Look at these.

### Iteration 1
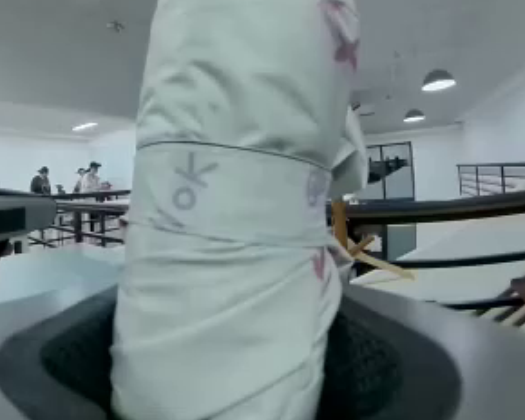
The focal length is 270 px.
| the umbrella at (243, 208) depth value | 7.5 cm |
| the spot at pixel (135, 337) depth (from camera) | 7.5 cm |
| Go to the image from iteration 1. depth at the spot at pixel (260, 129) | 7.2 cm |

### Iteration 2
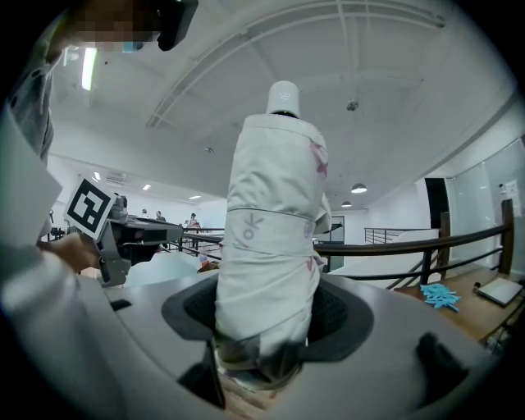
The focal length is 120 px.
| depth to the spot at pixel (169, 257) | 119.9 cm |
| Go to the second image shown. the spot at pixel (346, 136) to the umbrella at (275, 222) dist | 395.7 cm |
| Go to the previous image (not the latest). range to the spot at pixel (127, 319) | 7.7 cm |

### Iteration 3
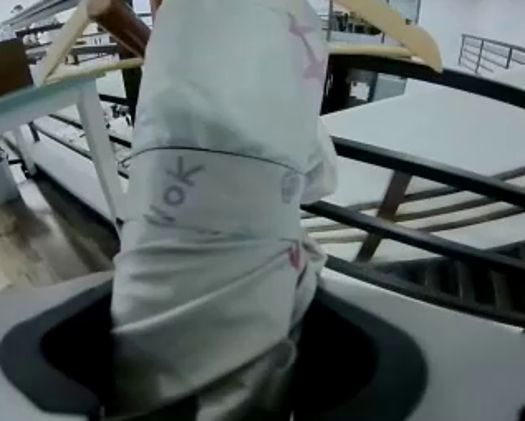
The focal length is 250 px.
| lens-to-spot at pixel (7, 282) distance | 75.8 cm |
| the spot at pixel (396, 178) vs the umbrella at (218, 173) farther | the spot at pixel (396, 178) |
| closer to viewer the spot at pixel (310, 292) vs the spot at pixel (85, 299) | the spot at pixel (85, 299) |
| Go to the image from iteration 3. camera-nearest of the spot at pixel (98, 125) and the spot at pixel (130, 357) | the spot at pixel (130, 357) |
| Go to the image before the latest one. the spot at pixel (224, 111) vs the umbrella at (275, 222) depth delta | 220.4 cm |
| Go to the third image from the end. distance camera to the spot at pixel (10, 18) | 190.8 cm |
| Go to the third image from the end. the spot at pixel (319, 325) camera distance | 8.6 cm |
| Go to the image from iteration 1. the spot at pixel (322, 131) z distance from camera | 8.3 cm |
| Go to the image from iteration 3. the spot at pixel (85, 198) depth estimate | 107.4 cm |
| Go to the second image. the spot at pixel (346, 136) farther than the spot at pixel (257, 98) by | 66.7 cm |
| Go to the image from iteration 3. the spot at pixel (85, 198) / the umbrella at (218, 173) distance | 133.2 cm |
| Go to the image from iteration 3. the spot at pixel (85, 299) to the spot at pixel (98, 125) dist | 66.8 cm |
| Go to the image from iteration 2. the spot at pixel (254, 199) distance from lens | 7.4 cm |
